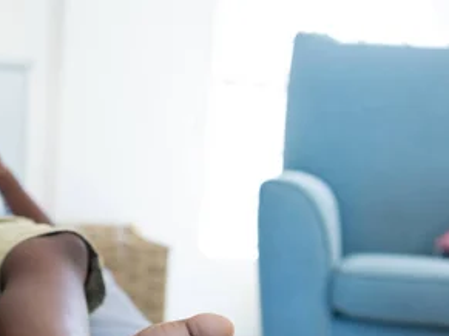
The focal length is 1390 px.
Input: I want to know how far the wicker basket is from the camera.
A. 2.90 m
B. 4.53 m
Output: A
